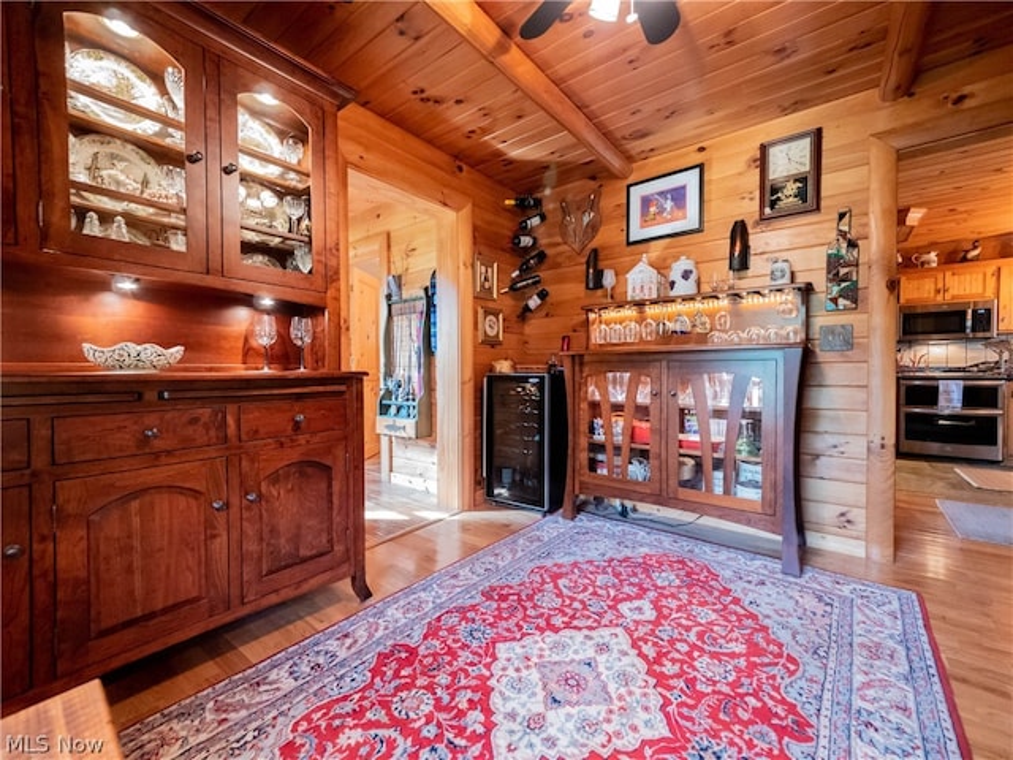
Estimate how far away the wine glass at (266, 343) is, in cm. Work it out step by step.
Edges: (265, 313), (265, 370)
Actual size ≈ 25.1 cm
Size in pixels = 370 - 313 = 57 px
Focal length ≈ 420 px
Depth = focal length × actual size / size in pixels = 420 × 25.1 / 57 = 184.9 cm
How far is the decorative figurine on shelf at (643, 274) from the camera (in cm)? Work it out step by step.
Edges: (643, 254), (643, 300)
Actual size ≈ 32.5 cm
Size in pixels = 300 - 254 = 46 px
Depth = focal length × actual size / size in pixels = 420 × 32.5 / 46 = 296.7 cm
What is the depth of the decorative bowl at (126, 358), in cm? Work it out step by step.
Edges: (83, 355), (184, 355)
Actual size ≈ 33.0 cm
Size in pixels = 184 - 83 = 101 px
Depth = focal length × actual size / size in pixels = 420 × 33.0 / 101 = 137.2 cm
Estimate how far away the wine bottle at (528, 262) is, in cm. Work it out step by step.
Edges: (510, 277), (545, 252)
Actual size ≈ 35.3 cm
Size in pixels = √((545 - 510)² + (277 - 252)²) = 43 px
Depth = focal length × actual size / size in pixels = 420 × 35.3 / 43 = 344.8 cm
